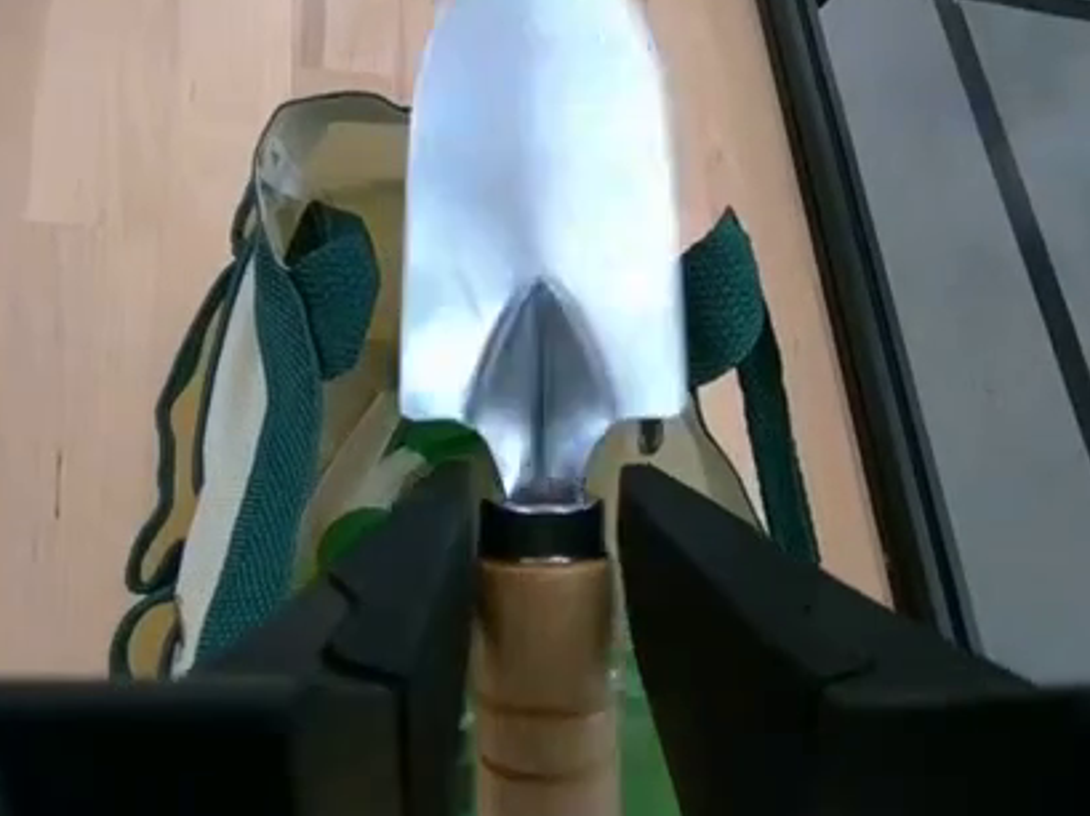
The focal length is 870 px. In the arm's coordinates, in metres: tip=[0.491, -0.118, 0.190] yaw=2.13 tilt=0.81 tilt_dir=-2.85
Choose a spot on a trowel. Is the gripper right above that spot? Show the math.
Trowel: at (537, 230)
Where the gripper would land: (557, 505)
Error right in the picture ~ -0.008 m
Error up in the picture ~ 0.029 m
Picture right, in the arm's axes = (cos(yaw), sin(yaw)) = (cos(2.13), sin(2.13)) = (-0.531, 0.848)
Picture up, in the arm's axes = (-sin(yaw), cos(yaw)) = (-0.848, -0.531)
Move = error right * picture right + error up * picture up = -0.008 * (-0.531, 0.848) + 0.029 * (-0.848, -0.531) = (-0.020, -0.022) m
Goal = tip + move = (0.491, -0.118) + (-0.020, -0.022) = (0.471, -0.140) m
Distance to move = sqrt((-0.020)**2 + (-0.022)**2) = 0.030 m
Lined up (within 0.02 m)? 0.030 >= 0.02, so no
